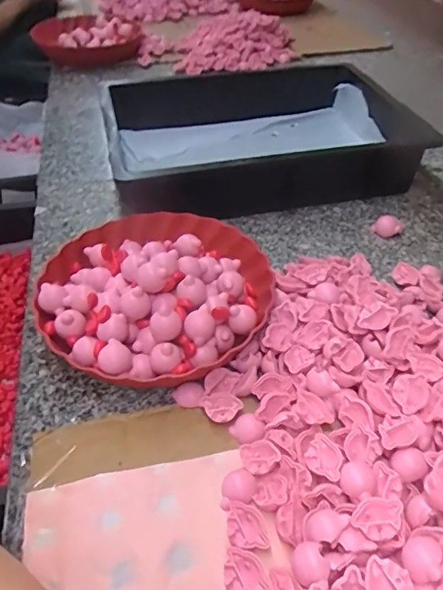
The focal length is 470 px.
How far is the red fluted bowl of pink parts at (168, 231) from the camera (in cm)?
49.7
